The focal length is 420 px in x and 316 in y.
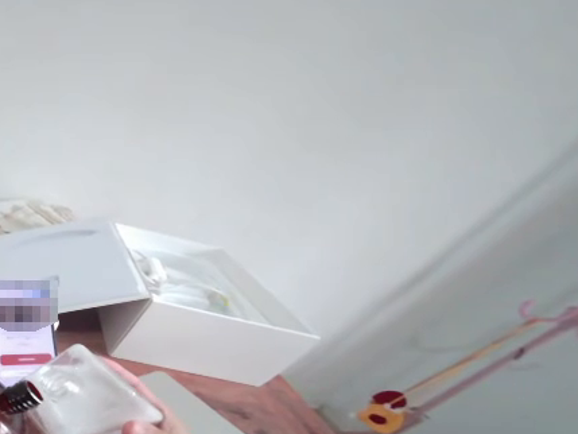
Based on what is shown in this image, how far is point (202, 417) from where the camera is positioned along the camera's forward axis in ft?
1.420

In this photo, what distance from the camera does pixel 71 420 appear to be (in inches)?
8.21

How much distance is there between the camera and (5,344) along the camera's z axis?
1.115 feet

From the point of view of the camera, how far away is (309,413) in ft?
1.922

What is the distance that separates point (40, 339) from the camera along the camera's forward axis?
37.1cm

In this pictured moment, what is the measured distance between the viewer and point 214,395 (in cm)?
52.8
